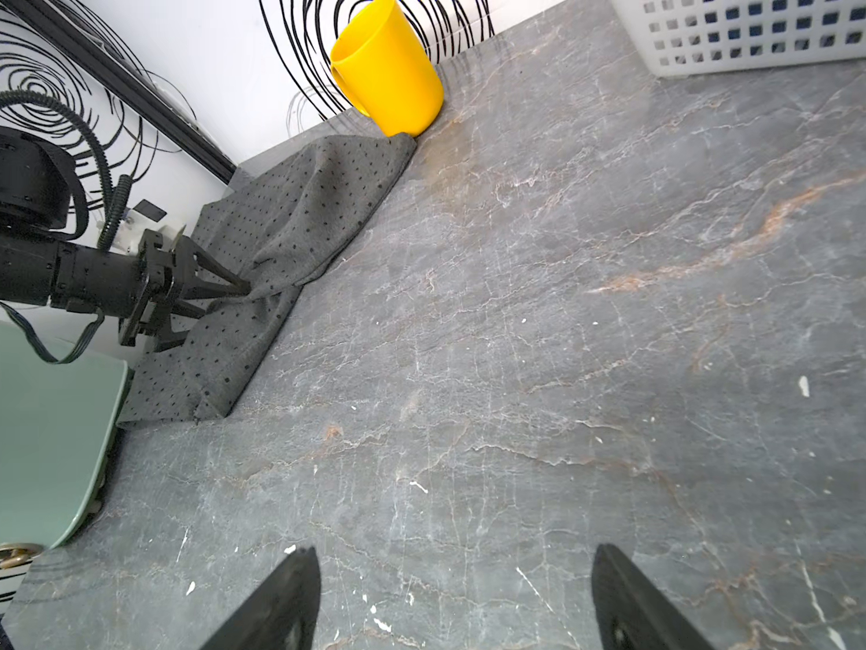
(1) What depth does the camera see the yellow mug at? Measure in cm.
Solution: 37.4 centimeters.
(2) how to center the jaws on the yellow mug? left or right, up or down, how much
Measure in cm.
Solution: 7.4 centimeters left and 14.4 centimeters up.
